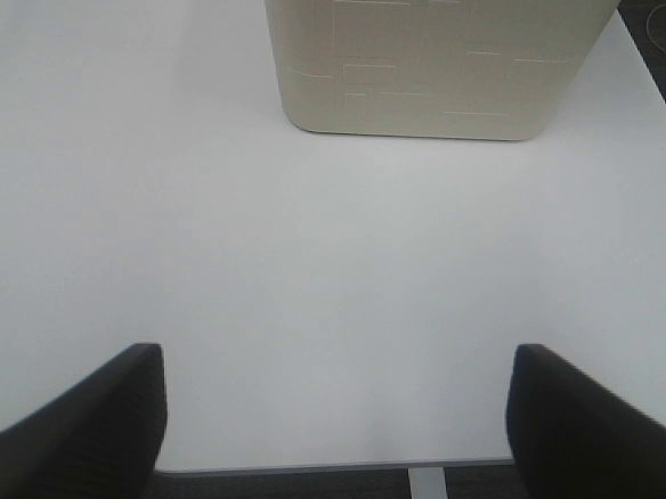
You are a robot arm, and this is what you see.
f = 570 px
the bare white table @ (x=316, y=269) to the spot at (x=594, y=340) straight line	152 mm
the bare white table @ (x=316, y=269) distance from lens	327 mm
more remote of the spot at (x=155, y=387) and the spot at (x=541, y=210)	The spot at (x=541, y=210)
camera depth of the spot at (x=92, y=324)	306 mm
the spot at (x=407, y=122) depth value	373 mm
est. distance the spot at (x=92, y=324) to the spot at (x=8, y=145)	167 mm
